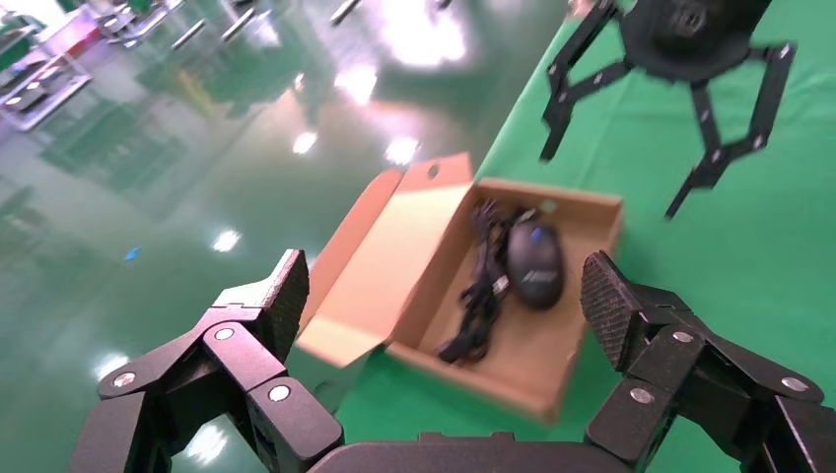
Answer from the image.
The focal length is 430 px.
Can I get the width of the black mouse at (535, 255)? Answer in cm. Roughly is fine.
6
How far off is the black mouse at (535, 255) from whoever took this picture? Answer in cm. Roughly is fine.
45
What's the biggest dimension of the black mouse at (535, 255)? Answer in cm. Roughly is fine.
10
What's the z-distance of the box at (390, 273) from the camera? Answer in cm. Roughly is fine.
58
